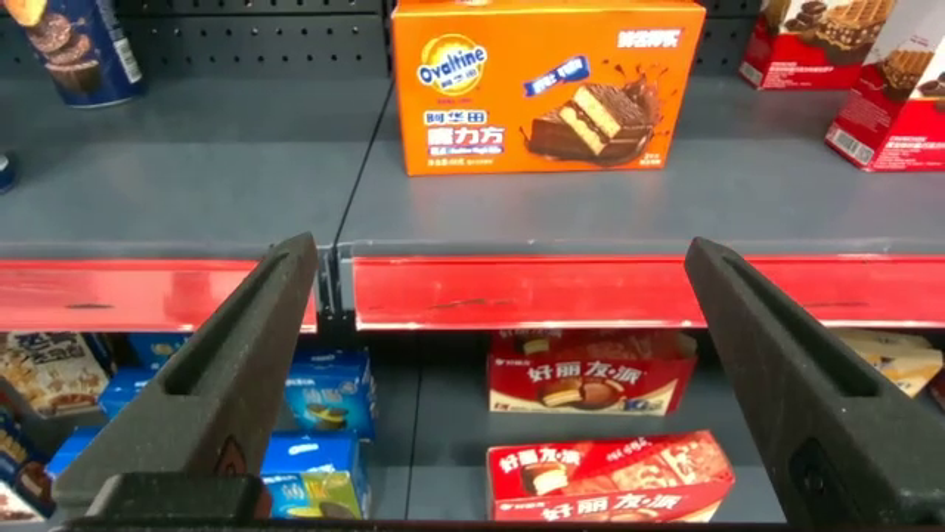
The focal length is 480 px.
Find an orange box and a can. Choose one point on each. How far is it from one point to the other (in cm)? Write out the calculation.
Orange box: at (542, 82), depth ≈ 30.1 cm
Can: at (77, 37), depth ≈ 39.8 cm
Gap across the image ≈ 37.9 cm
Depth gap = 39.8 - 30.1 = 9.7 cm
Distance = √(gap across the image² + depth gap²) = √(37.9² + 9.7²) = 39.1 cm
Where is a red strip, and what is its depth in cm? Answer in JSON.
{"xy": [880, 290], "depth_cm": 27.3}
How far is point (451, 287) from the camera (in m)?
0.28
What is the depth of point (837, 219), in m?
0.29
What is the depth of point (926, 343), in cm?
57.8
